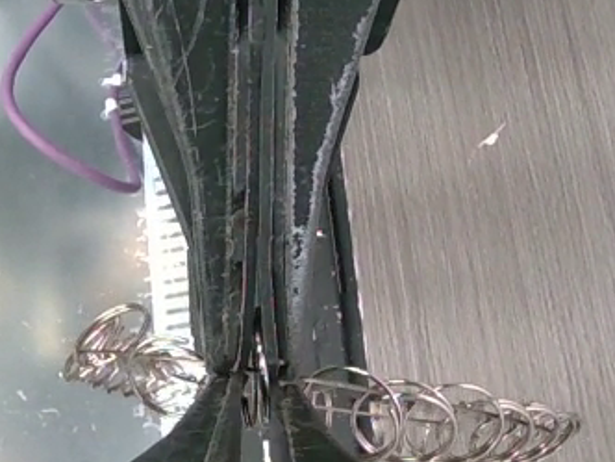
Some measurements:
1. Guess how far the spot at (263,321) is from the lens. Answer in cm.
13.6 cm
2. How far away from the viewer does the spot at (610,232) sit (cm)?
46.1 cm
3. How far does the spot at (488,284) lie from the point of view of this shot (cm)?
46.4 cm
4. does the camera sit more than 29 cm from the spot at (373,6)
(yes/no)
No
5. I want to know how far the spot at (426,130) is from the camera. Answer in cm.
50.3 cm
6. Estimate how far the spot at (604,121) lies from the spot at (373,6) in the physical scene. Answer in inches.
16.0 in
